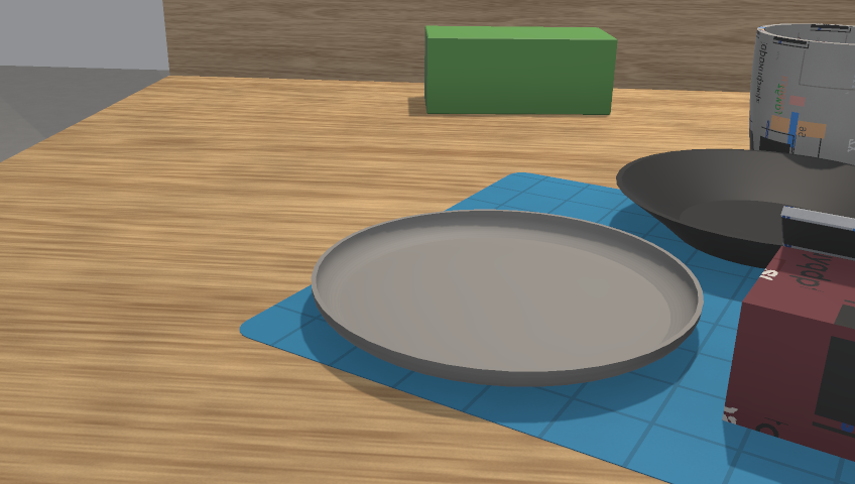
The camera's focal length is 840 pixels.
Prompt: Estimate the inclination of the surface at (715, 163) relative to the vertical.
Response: Approx. 54°

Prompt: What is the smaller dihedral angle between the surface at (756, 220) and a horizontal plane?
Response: Approx. 0°

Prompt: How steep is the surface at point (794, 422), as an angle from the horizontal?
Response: Approx. 90°

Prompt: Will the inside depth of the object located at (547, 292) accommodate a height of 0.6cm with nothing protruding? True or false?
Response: True

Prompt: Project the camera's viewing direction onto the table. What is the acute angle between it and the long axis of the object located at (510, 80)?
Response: Approx. 88°

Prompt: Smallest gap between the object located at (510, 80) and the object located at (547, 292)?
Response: Approx. 27.3cm

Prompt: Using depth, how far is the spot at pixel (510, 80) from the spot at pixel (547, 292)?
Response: Approx. 35.1cm

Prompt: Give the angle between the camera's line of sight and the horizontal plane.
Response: Approx. 22°

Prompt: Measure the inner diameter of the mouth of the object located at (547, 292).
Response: Approx. 15.6cm

